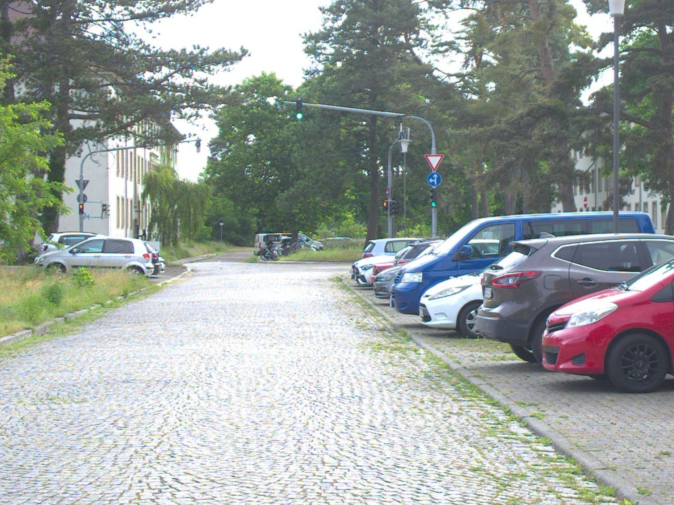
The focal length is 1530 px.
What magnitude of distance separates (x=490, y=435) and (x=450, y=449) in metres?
1.20

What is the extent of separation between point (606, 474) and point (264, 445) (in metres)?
2.50

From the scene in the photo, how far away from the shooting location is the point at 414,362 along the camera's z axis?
1944 centimetres

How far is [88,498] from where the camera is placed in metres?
8.79

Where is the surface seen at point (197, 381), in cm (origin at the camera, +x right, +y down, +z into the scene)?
(-144, 132, 1579)

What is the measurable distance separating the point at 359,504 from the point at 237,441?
292 cm

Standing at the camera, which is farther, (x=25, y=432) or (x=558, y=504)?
(x=25, y=432)

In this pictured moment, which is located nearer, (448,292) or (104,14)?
(448,292)

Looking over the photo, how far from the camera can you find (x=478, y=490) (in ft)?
30.7

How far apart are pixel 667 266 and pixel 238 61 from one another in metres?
54.8

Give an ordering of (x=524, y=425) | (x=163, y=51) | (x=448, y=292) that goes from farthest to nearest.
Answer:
(x=163, y=51) → (x=448, y=292) → (x=524, y=425)

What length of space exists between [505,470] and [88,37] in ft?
199

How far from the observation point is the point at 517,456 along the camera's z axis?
36.7 ft

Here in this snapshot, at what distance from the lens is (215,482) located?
937 cm

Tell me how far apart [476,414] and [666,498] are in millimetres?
4569

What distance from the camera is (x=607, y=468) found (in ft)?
34.1

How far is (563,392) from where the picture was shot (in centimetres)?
1562

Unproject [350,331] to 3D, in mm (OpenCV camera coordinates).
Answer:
(233, 1304, 25455)

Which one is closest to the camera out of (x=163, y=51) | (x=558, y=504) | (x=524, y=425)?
(x=558, y=504)

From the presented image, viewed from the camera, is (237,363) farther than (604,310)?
Yes

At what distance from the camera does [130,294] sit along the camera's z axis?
37423 mm

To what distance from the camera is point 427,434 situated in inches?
471

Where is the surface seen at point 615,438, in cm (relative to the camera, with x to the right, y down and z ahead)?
(218, 145, 1195)
